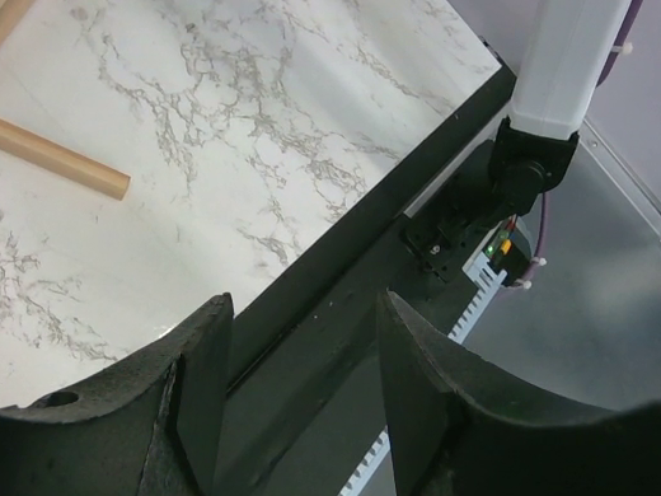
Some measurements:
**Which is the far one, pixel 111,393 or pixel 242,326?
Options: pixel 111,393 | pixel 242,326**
pixel 242,326

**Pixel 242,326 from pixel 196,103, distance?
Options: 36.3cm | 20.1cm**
20.1cm

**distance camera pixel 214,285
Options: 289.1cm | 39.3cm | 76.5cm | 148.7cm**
39.3cm

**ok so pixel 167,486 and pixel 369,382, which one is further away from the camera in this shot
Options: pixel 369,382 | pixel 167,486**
pixel 369,382

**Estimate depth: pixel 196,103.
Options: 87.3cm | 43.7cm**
43.7cm

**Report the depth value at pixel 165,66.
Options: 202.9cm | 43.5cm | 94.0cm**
43.5cm

